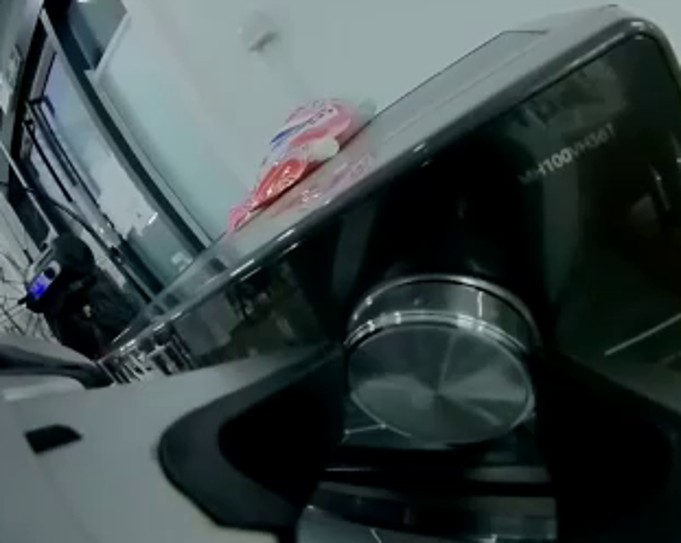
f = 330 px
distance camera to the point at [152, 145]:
167.4 centimetres
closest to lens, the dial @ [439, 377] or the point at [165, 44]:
the dial @ [439, 377]
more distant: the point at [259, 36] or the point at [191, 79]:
the point at [191, 79]
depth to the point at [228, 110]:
98.0 centimetres
